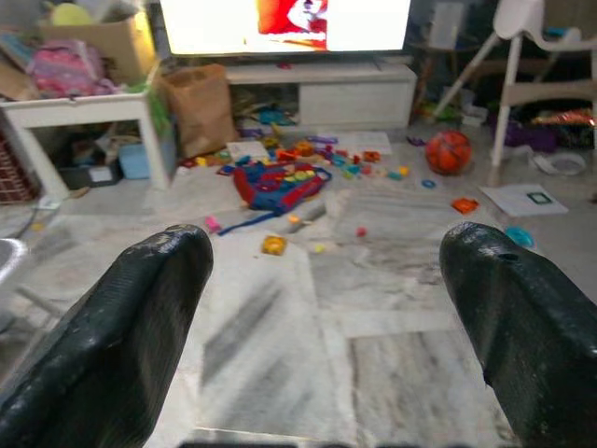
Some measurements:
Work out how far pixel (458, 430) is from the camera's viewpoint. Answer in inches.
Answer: around 32.6 in
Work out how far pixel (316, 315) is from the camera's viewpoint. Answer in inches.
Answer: around 41.6 in
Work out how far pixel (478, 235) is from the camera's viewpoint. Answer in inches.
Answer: around 3.5 in
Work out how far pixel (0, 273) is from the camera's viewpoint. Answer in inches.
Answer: around 24.7 in
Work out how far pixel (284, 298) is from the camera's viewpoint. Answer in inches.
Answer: around 43.4 in
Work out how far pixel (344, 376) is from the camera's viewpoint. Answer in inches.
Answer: around 36.2 in
